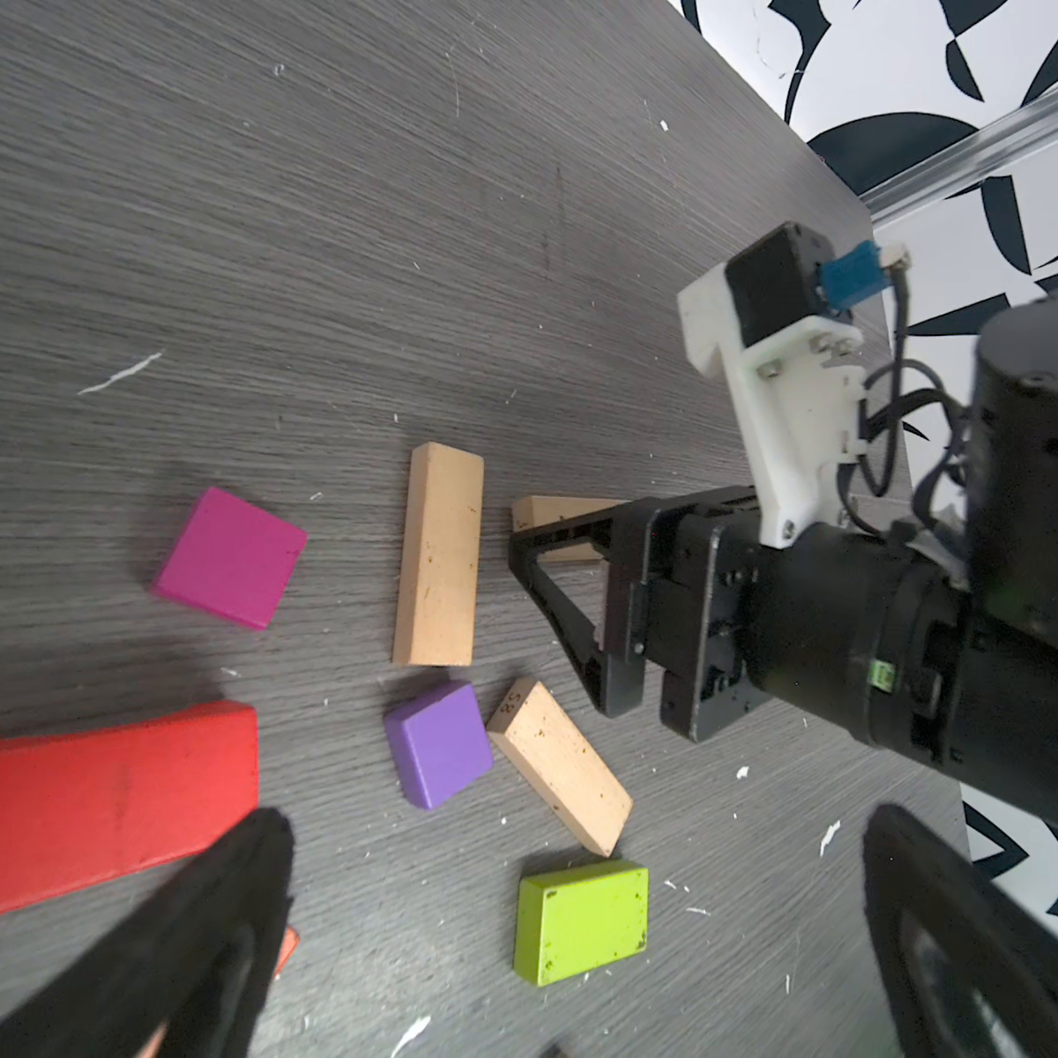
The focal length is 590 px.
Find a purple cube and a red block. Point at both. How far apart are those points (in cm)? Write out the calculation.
Purple cube: pixel (439, 743), depth ≈ 20.2 cm
Red block: pixel (40, 817), depth ≈ 12.3 cm
Difference in the image plane ≈ 6.8 cm
Depth difference = 20.2 - 12.3 = 7.9 cm
Total distance = sqrt(difference in the image plane^2 + depth difference^2) = sqrt(6.8^2 + 7.9^2) = 10.4 cm
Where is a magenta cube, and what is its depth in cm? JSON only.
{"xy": [227, 570], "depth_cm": 16.6}
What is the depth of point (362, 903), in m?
0.191
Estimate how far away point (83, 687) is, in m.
0.152
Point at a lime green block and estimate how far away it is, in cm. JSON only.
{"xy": [586, 905], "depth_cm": 23.3}
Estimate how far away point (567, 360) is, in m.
0.297
